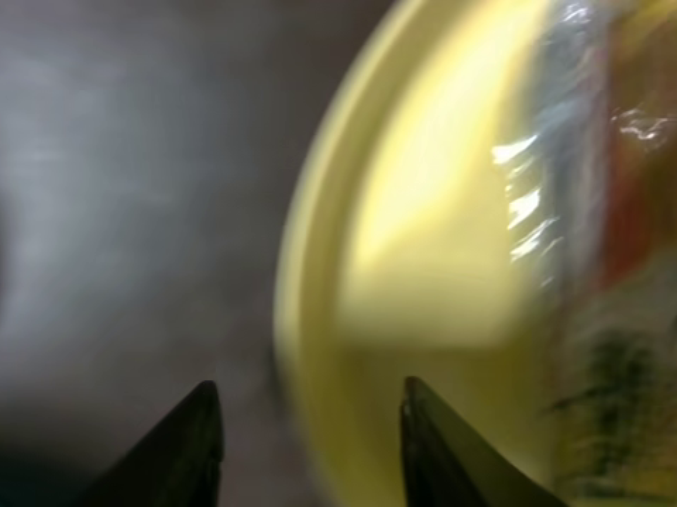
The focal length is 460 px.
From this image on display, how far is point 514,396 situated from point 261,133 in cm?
9.1

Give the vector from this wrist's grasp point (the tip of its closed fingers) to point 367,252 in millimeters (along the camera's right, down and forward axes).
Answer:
(14, -35, 9)

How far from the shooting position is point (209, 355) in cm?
11.7

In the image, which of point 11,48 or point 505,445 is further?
point 505,445

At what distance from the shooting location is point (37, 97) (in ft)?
0.315

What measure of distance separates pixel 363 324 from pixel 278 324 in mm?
22

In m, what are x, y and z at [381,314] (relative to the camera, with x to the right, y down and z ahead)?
(0.010, 0.014, 0.108)

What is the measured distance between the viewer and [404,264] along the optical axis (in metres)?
0.107

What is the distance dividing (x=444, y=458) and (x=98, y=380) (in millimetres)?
92

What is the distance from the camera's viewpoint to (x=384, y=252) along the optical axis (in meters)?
0.105

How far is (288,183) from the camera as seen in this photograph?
0.107 metres

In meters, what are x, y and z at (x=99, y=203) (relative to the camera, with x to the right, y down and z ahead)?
(-0.056, -0.012, 0.103)

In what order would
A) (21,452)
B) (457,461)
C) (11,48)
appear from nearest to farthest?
1. (457,461)
2. (11,48)
3. (21,452)

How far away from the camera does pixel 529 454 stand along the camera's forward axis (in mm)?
124

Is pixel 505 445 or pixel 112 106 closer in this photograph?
pixel 112 106

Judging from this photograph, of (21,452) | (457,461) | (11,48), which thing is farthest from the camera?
(21,452)

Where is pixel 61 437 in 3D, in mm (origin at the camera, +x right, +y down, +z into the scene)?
(-76, 50, 119)

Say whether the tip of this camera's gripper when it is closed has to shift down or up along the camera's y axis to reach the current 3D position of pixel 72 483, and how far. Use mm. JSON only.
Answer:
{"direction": "down", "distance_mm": 31}

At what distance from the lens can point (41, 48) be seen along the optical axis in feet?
0.306

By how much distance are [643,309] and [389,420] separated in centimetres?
6.7

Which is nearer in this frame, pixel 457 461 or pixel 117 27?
pixel 457 461

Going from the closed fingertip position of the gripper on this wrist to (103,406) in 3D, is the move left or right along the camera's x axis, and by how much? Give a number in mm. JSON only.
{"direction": "left", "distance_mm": 55}

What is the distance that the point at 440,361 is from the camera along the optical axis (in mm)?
115

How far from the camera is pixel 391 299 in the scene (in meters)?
0.108

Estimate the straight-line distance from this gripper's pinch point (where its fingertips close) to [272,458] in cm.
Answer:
4.1

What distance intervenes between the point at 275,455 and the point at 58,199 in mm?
88

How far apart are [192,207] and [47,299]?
0.145ft
